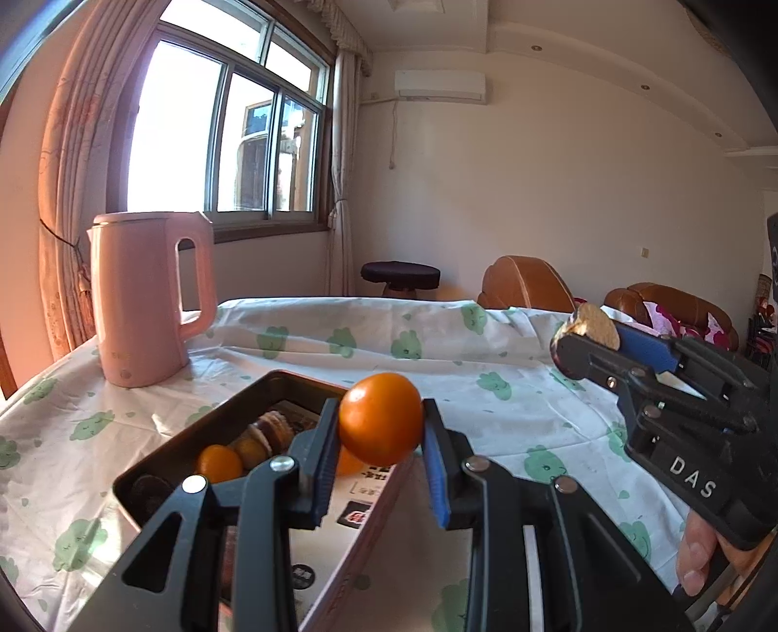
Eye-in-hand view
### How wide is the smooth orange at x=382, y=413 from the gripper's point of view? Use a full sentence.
To fit around the smooth orange at x=382, y=413, the fingers should spread 0.030 metres.

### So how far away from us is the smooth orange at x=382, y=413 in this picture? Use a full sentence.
The smooth orange at x=382, y=413 is at a depth of 0.101 metres.

